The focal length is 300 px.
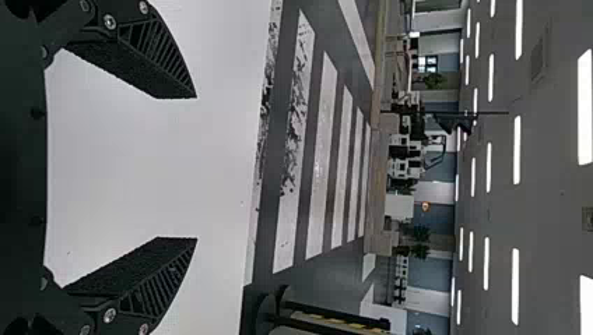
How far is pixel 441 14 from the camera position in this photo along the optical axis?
12794mm

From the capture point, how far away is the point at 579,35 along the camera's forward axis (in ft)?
11.711

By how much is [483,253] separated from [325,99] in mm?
6981

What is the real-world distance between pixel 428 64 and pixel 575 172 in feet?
35.815

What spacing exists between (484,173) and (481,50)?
152.73 inches

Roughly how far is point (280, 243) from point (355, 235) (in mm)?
3201

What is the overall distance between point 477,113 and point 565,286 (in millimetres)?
3378

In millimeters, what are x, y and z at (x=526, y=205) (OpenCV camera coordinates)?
(3670, 648, 4905)

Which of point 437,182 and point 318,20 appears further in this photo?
point 437,182

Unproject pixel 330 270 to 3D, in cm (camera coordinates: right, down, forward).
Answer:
(38.7, 137.0, 398.9)

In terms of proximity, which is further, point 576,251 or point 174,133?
point 576,251

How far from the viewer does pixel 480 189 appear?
28.298 ft

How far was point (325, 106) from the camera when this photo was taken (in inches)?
135.71

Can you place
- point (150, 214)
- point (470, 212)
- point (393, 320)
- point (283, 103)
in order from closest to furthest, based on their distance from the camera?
point (150, 214)
point (283, 103)
point (393, 320)
point (470, 212)

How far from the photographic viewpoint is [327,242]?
3.784 m

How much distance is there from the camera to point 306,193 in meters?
3.031

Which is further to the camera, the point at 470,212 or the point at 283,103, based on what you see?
the point at 470,212

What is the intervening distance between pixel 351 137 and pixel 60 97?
4590 millimetres

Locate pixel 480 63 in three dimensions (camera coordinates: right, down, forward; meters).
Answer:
(5.490, -3.160, 9.240)

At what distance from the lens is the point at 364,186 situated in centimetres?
600.5

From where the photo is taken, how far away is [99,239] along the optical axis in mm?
315

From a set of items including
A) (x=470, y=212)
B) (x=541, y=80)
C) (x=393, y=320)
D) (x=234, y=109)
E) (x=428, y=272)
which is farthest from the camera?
(x=428, y=272)

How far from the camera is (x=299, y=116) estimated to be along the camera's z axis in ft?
9.042
